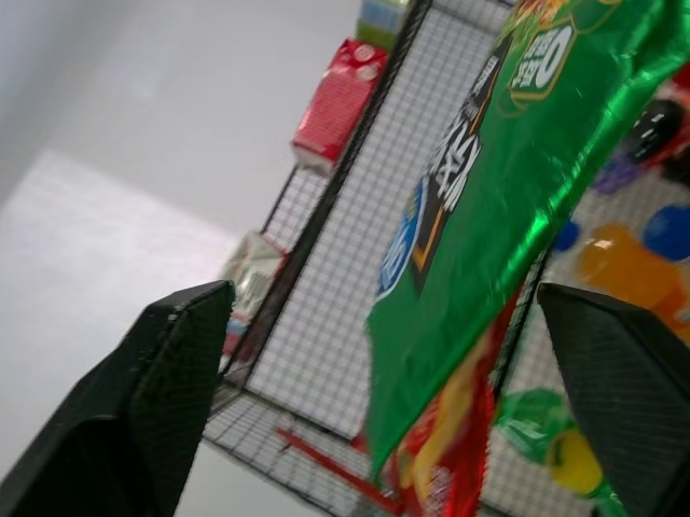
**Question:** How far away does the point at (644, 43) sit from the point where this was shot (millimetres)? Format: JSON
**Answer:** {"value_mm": 64}

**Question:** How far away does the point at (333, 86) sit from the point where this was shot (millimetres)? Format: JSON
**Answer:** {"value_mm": 356}

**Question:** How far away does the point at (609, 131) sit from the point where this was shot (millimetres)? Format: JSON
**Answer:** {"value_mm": 65}

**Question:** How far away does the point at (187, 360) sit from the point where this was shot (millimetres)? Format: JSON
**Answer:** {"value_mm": 75}

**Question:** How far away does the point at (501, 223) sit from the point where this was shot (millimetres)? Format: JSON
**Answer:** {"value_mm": 77}

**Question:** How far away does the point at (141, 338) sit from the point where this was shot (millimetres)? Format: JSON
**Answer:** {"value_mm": 69}

